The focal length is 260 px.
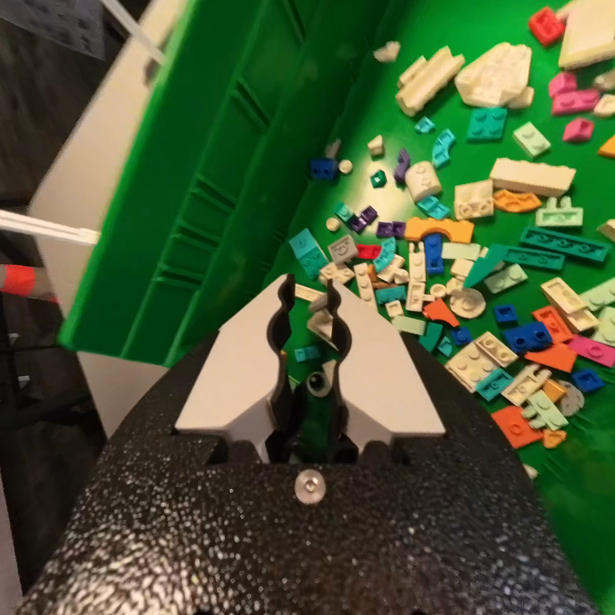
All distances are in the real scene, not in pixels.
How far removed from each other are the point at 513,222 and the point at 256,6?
6.11 inches

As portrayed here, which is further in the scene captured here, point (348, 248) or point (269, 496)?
point (348, 248)

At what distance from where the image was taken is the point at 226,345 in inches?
3.49

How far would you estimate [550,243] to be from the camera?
0.125m

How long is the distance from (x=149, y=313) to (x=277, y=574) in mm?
124

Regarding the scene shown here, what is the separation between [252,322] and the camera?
0.325ft

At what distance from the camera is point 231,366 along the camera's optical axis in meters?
0.081

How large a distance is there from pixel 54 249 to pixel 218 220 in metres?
0.314

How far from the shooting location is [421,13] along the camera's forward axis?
161 mm

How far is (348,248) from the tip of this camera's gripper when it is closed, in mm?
35

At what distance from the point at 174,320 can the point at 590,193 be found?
219 mm

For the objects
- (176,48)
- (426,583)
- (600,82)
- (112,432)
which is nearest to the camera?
(426,583)

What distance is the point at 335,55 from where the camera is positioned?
152mm

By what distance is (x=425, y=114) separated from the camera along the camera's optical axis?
0.155 m

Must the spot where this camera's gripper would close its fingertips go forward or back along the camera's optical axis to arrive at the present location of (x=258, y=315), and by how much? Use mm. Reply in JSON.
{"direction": "back", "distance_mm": 49}

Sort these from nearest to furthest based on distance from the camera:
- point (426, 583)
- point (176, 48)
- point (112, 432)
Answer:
point (426, 583)
point (176, 48)
point (112, 432)

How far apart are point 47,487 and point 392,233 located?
7.791 feet

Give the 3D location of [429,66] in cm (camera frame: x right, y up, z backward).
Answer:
(6.9, 13.7, -14.6)

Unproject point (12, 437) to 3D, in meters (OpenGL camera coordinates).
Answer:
(-1.967, -0.869, -1.722)

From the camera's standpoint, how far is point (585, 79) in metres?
0.127

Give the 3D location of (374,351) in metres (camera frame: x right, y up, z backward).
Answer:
(0.022, -0.015, -0.086)

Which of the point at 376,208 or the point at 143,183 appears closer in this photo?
the point at 143,183

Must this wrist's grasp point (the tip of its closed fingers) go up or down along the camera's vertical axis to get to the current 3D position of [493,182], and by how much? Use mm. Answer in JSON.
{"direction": "up", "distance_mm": 50}

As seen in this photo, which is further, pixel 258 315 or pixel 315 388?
pixel 315 388

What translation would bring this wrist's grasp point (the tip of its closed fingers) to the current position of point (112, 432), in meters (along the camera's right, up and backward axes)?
(-0.184, -0.133, -0.091)

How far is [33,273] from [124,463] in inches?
49.69

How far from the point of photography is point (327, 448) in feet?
0.534
